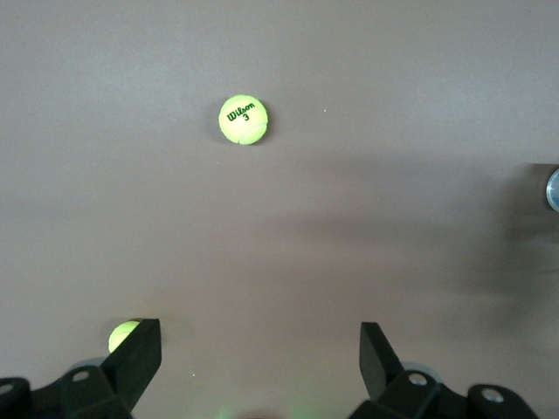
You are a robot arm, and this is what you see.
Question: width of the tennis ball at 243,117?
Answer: 2.7in

